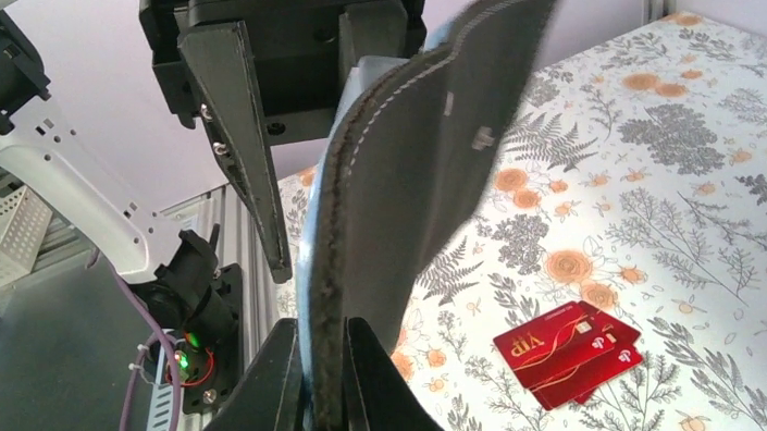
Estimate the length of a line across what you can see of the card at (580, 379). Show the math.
True size ≈ 9.0 cm
Edge pixels: (539, 401), (635, 350)
Size in the image = √((635 − 539)² + (401 − 350)²) = 109 px
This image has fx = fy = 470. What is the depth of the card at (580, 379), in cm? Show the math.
Depth = focal length × true size ÷ size in the image = 470 × 9.0 ÷ 109 = 38.8 cm
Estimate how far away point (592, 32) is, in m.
0.752
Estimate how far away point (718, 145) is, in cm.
50.3
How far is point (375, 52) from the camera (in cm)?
14.8
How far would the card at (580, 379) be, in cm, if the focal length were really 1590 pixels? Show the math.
Depth = focal length × true size ÷ size in the image = 1590 × 9.0 ÷ 109 = 131.3 cm
